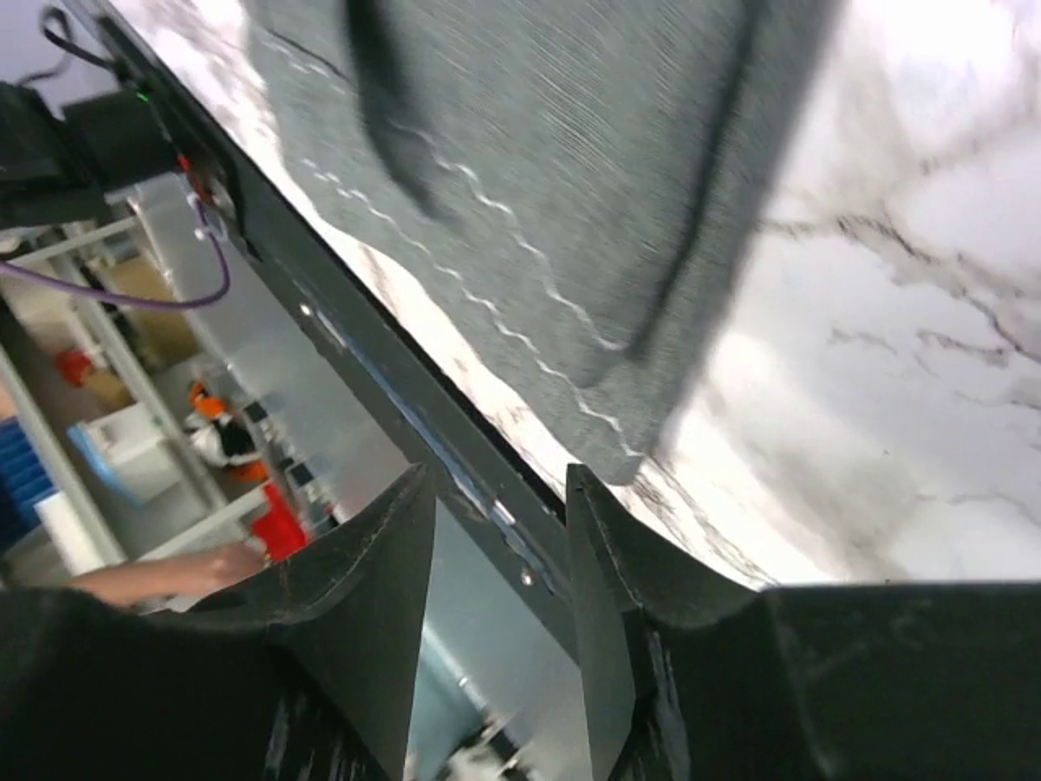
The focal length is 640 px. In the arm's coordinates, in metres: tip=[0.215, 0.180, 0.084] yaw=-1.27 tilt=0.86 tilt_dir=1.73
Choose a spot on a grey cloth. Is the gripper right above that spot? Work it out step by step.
Grey cloth: at (591, 145)
Where the gripper would land: (663, 365)
Offset right in the picture ≈ -0.035 m
Offset up in the picture ≈ 0.051 m
Picture right, in the arm's axes = (cos(yaw), sin(yaw)) = (cos(-1.27), sin(-1.27)) = (0.296, -0.955)
Picture up, in the arm's axes = (-sin(yaw), cos(yaw)) = (0.955, 0.296)
Move = offset right × picture right + offset up × picture up = -0.035 × (0.296, -0.955) + 0.051 × (0.955, 0.296) = (0.038, 0.049) m
New position = tip + move = (0.215, 0.180) + (0.038, 0.049) = (0.253, 0.229) m
Length of the move = √(0.038² + 0.049²) = 0.062 m
Lined up (within 0.02 m)? 0.062 ≥ 0.02, so no
